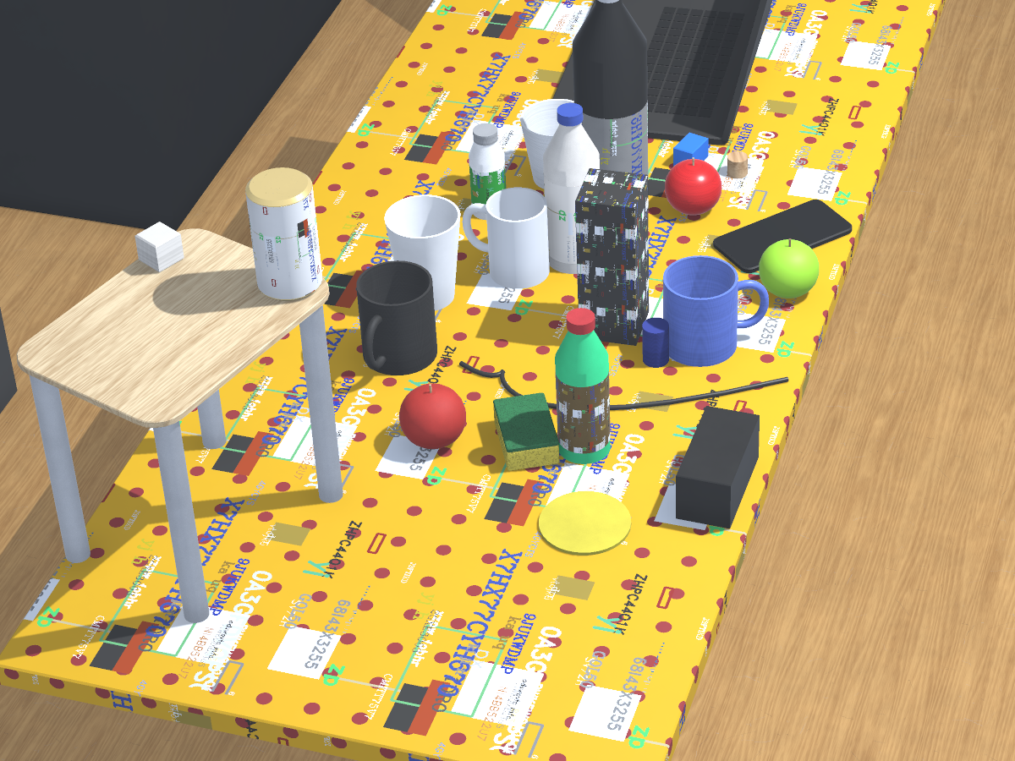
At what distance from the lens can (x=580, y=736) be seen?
2.446m

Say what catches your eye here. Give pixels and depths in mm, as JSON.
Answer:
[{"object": "bottle", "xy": [485, 166], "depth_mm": 3080}, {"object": "mug", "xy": [705, 309], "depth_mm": 2836}]

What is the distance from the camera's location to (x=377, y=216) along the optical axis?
3145mm

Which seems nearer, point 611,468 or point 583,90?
point 611,468

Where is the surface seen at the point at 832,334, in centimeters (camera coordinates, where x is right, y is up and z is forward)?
(52.4, 7.4, 410.7)

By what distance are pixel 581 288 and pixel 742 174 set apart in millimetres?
385

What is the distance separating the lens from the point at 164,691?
99.10 inches

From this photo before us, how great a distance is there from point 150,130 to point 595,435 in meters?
1.752

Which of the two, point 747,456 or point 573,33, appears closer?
point 747,456

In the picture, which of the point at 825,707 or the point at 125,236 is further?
the point at 125,236

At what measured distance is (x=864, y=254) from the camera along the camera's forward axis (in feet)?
14.022

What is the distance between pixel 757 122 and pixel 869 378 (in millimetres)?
845

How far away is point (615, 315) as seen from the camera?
114.20 inches

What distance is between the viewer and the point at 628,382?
2.869 m

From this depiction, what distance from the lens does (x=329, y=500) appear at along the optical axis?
272.6 centimetres

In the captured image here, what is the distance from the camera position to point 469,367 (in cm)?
289.3

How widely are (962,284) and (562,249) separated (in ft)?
4.484

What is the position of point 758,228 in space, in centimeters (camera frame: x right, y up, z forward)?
(30.3, 18.3, 307.8)
